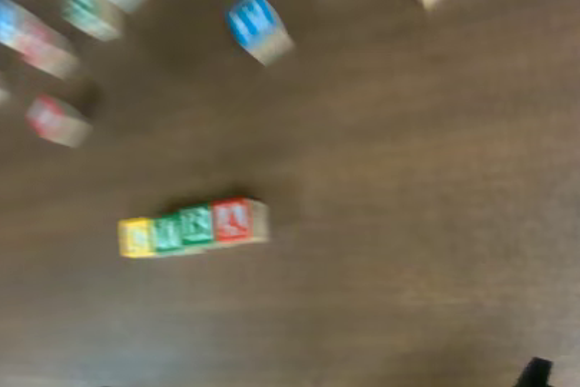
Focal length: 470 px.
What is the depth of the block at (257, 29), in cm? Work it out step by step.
Actual size ≈ 3.4 cm
Edges: (240, 42), (277, 16)
Size in the image = √((277 − 240)² + (42 − 16)²) = 45 px
Distance = focal length × actual size / size in the image = 470 × 3.4 / 45 = 35.5 cm
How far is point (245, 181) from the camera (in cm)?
37.8
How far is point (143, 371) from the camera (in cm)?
41.6
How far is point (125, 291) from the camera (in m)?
0.426
